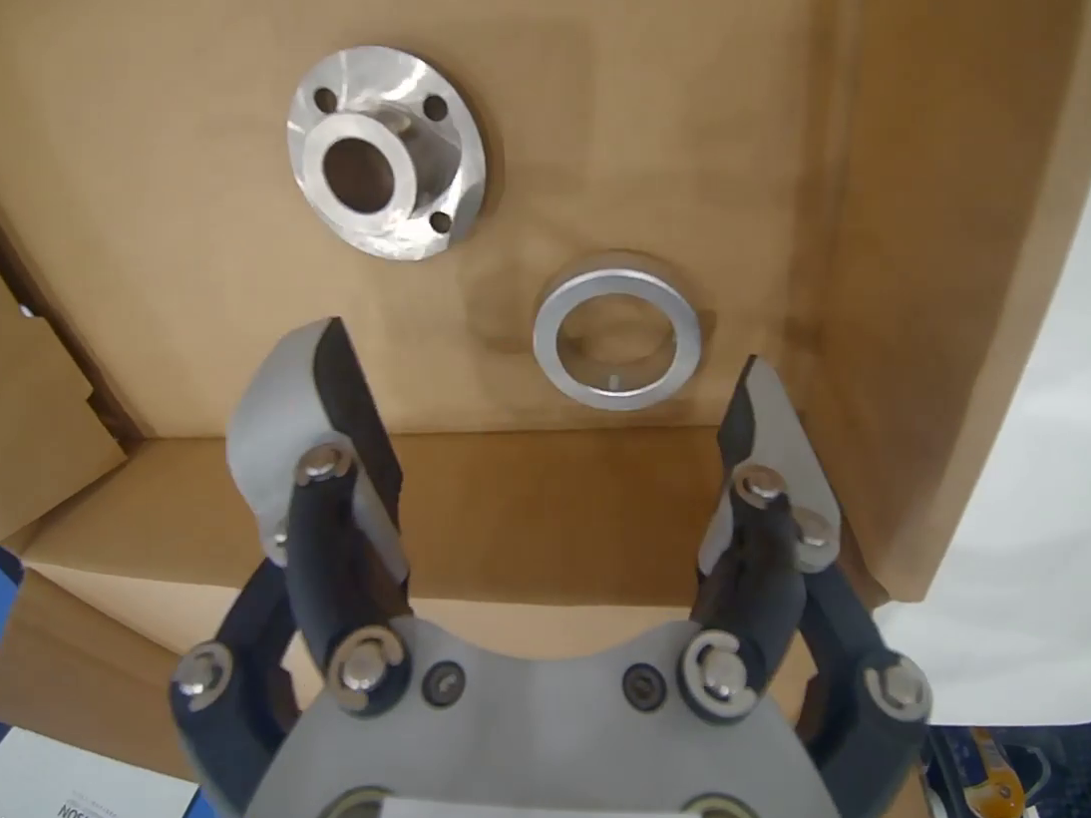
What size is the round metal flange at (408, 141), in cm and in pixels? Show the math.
Real span ≈ 5.0 cm
Endpoints: (304, 194), (469, 111)
Span in pixels = √((469 - 304)² + (194 - 111)²) = 185 px
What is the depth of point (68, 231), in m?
0.156
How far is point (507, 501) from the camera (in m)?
0.150
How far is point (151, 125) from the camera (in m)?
0.133
